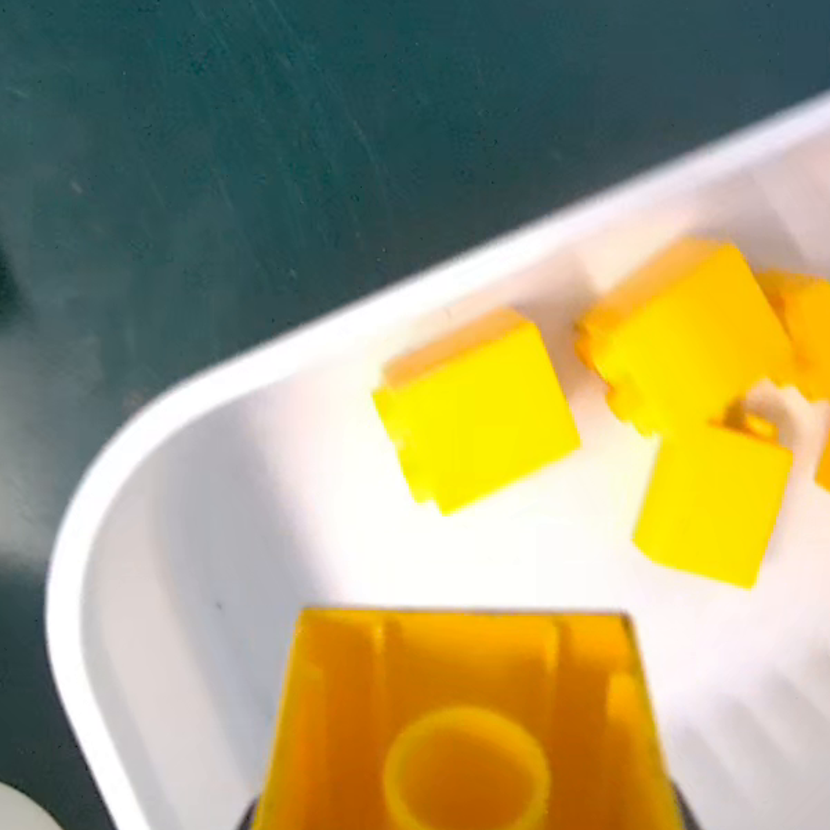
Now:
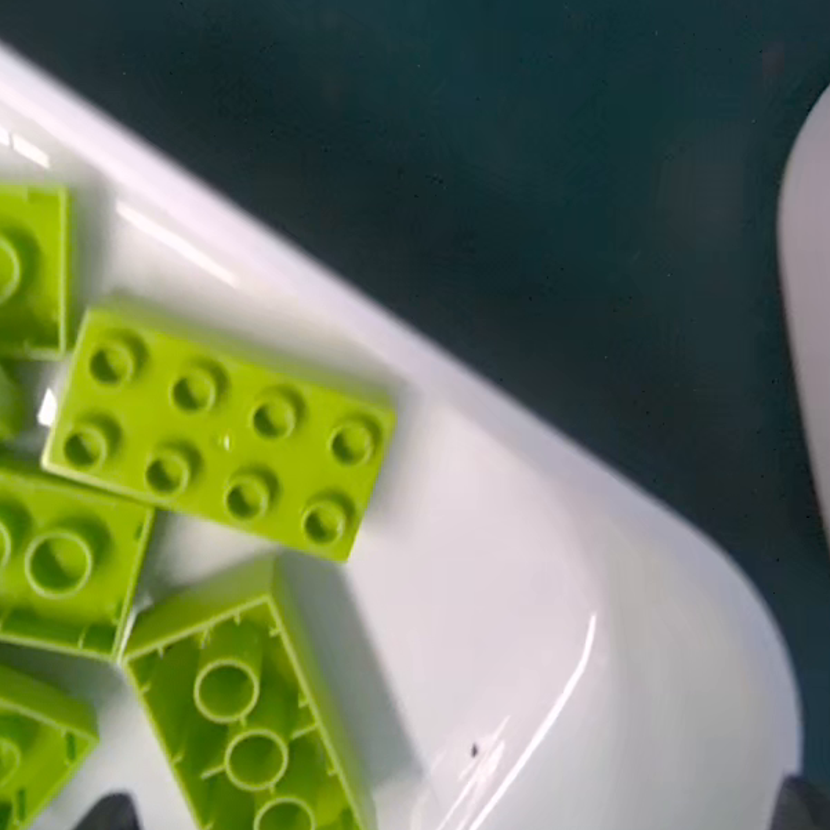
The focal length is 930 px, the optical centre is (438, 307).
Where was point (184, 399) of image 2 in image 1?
out of view
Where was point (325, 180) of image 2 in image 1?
out of view
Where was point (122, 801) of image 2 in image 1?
on the gripper
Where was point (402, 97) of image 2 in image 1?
out of view
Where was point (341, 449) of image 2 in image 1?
out of view
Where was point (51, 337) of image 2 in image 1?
out of view
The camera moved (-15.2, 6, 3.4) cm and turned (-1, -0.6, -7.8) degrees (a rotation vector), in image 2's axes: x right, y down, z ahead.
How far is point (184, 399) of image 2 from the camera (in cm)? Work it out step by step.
Same point in image 1: out of view, so can't triangulate
Depth ≈ 18.0 cm
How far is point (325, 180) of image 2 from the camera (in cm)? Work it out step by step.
Same point in image 1: out of view, so can't triangulate
Depth ≈ 19.8 cm
